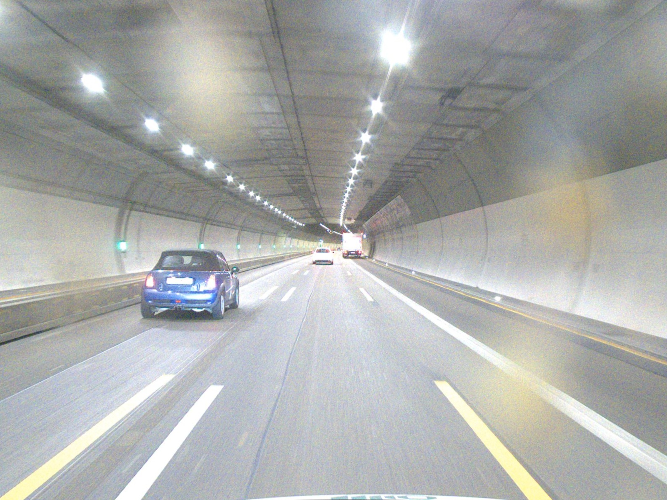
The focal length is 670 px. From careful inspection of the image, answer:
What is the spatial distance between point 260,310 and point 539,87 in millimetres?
8059

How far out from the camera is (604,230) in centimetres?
1460

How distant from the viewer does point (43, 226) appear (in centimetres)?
2336

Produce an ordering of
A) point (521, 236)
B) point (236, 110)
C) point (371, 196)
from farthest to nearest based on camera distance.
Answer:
1. point (371, 196)
2. point (521, 236)
3. point (236, 110)

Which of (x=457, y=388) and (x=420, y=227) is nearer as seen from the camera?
(x=457, y=388)

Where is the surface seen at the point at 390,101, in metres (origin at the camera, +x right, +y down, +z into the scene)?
(1.44, -3.57, 16.85)

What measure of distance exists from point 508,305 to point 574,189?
3.57 m

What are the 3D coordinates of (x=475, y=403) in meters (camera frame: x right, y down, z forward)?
(1.42, 1.47, 6.71)

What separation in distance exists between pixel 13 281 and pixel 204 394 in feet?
52.9

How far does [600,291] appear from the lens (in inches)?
567

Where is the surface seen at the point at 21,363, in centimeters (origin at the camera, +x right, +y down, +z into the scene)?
(-400, 139, 873)

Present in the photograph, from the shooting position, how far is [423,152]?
1038 inches

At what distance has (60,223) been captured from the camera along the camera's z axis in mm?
24853

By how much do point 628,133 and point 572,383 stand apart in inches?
262

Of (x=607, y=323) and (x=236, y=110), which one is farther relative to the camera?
(x=236, y=110)

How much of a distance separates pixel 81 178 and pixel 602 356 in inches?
825

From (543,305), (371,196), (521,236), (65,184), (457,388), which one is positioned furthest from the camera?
(371,196)

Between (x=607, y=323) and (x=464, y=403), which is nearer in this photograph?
(x=464, y=403)

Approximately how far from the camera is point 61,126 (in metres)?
19.7

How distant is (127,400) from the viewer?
21.9ft

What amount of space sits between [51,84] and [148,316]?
618 cm

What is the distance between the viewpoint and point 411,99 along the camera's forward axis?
17329mm

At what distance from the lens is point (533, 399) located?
6.87m
